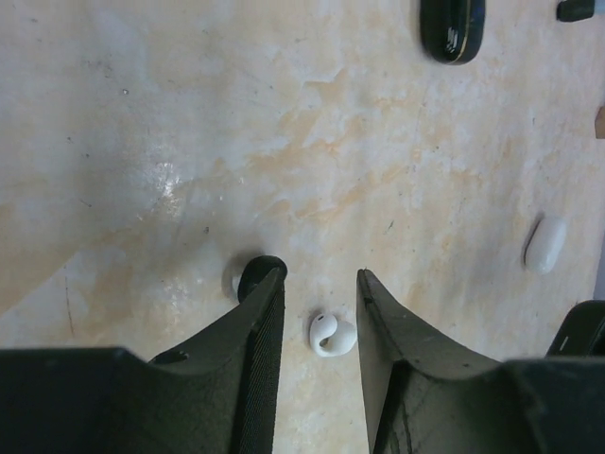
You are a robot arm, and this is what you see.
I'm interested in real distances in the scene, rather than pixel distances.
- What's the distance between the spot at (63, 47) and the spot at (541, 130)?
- About 39.9 cm
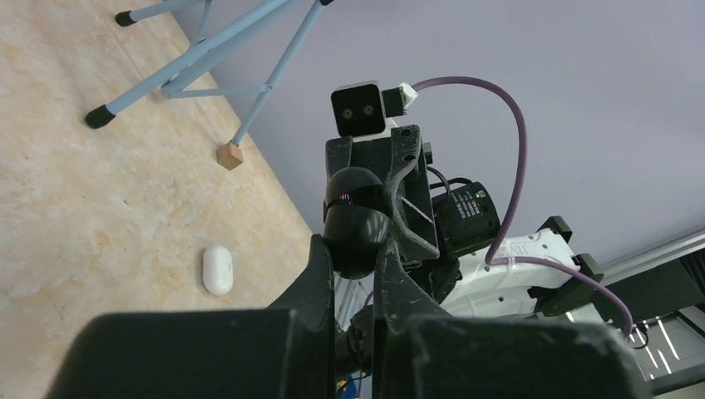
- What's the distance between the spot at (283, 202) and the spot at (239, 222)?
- About 17.5 cm
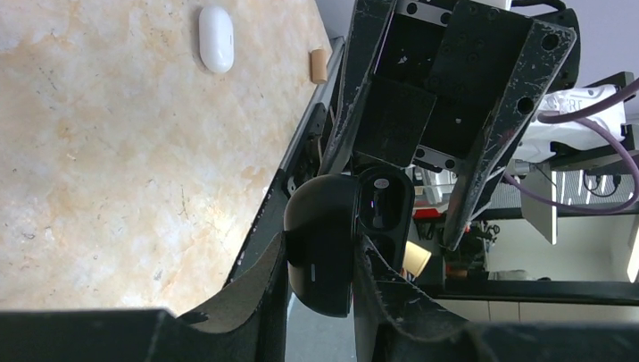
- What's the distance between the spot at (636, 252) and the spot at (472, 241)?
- About 201.6 cm
